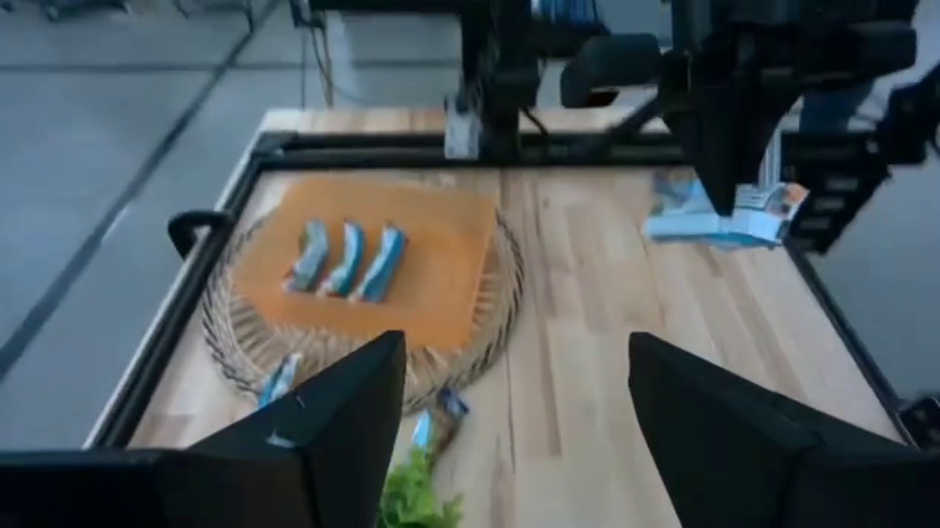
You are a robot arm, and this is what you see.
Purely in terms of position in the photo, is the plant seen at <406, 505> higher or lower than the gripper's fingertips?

The plant seen at <406, 505> is lower in the photo.

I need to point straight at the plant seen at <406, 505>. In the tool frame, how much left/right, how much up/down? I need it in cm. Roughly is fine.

Go 5 cm to the left and 17 cm down.

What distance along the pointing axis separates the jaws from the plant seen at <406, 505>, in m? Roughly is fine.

Close to 0.12 m.

